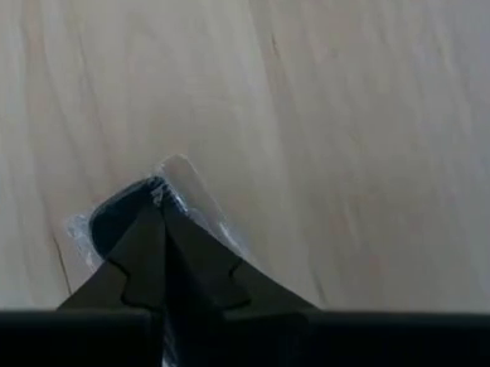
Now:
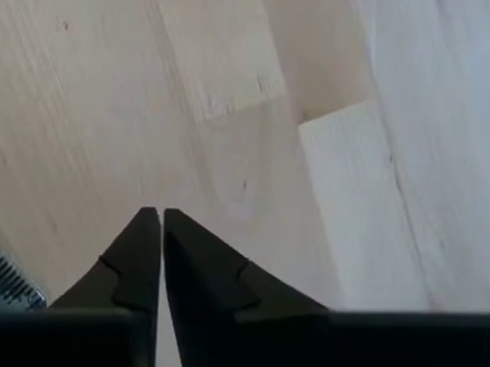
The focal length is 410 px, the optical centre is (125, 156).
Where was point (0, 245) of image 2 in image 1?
out of view
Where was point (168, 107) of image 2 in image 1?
out of view
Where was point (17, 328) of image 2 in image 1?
on the gripper
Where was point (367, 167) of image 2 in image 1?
out of view
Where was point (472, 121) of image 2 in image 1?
out of view
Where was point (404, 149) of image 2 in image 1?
out of view
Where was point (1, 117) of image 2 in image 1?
[401, 274]
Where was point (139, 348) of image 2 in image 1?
on the gripper
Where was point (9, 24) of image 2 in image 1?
[429, 141]
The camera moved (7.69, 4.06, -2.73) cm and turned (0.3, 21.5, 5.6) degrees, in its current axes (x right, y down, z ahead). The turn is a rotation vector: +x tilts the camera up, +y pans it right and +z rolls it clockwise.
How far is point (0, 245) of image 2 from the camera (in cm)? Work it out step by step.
In image 1: out of view, so can't triangulate
Estimated depth ≈ 15.3 cm
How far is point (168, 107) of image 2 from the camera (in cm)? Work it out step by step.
In image 1: out of view, so can't triangulate
Estimated depth ≈ 16.7 cm
